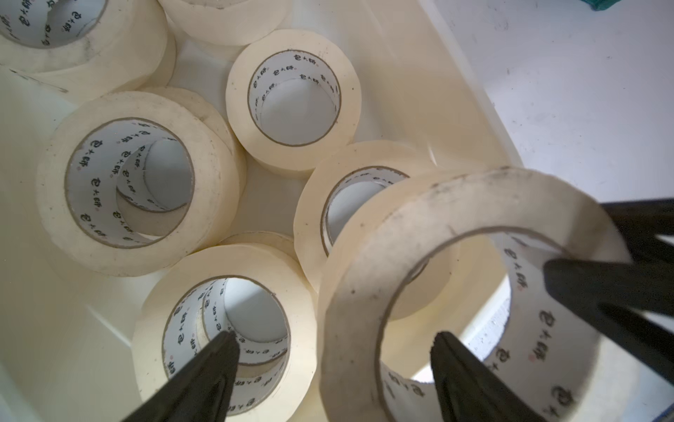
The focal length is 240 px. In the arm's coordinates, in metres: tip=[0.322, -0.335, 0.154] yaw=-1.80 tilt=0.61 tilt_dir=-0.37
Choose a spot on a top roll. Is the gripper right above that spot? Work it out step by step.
Top roll: at (111, 129)
Going straight down, the gripper lands at: (336, 343)
Offset right in the picture ≈ -0.145 m
Offset up in the picture ≈ 0.108 m
Picture right, in the arm's axes = (cos(yaw), sin(yaw)) = (cos(-1.80), sin(-1.80)) = (-0.227, -0.974)
Picture up, in the arm's axes = (-sin(yaw), cos(yaw)) = (0.974, -0.227)
Move = offset right × picture right + offset up × picture up = -0.145 × (-0.227, -0.974) + 0.108 × (0.974, -0.227) = (0.138, 0.117) m
Goal = tip + move = (0.322, -0.335) + (0.138, 0.117) = (0.460, -0.218) m
Length of the move = √(0.138² + 0.117²) = 0.181 m
Lined up (within 0.02 m)? 0.181 ≥ 0.02, so no
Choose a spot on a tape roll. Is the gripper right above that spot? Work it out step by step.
Tape roll: at (293, 62)
Going straight down, the gripper lands at: (336, 343)
Offset right in the picture ≈ -0.030 m
Offset up in the picture ≈ 0.190 m
Picture right, in the arm's axes = (cos(yaw), sin(yaw)) = (cos(-1.80), sin(-1.80)) = (-0.227, -0.974)
Picture up, in the arm's axes = (-sin(yaw), cos(yaw)) = (0.974, -0.227)
Move = offset right × picture right + offset up × picture up = -0.030 × (-0.227, -0.974) + 0.190 × (0.974, -0.227) = (0.192, -0.014) m
Goal = tip + move = (0.322, -0.335) + (0.192, -0.014) = (0.514, -0.349) m
Length of the move = √(0.192² + (-0.014)²) = 0.193 m
Lined up (within 0.02 m)? 0.193 ≥ 0.02, so no
